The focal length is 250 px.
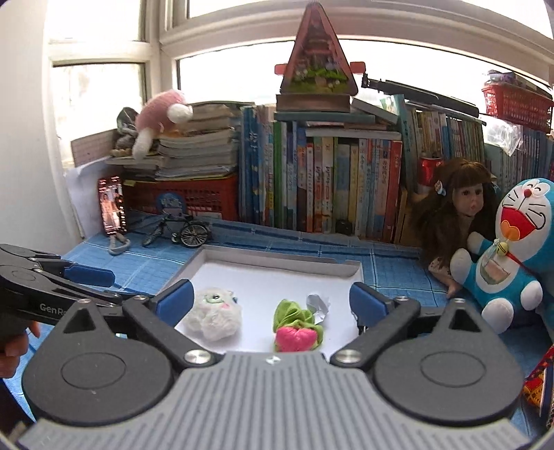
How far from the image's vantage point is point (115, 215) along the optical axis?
60.8 centimetres

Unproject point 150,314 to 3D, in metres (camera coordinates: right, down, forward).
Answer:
(-0.041, 0.031, 0.074)

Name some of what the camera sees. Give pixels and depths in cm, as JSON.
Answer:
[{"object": "doll", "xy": [453, 221], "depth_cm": 39.5}]

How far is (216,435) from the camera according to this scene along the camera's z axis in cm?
3.2

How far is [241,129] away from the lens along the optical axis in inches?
21.08

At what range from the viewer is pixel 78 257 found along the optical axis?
491 millimetres

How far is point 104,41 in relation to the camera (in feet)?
1.597

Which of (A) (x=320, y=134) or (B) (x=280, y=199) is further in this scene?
(B) (x=280, y=199)

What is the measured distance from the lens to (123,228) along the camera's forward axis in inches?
24.22

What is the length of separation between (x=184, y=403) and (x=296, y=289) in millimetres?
390

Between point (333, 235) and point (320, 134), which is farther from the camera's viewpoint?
point (333, 235)

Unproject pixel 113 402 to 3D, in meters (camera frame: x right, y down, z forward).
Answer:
(-0.032, 0.036, 0.034)

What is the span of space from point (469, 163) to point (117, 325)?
0.516 metres

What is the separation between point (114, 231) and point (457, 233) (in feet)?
2.639

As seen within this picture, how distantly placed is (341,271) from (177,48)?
0.840 m

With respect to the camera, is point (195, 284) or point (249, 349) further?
point (195, 284)

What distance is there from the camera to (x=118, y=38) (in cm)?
53.3

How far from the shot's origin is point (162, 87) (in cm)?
76.4
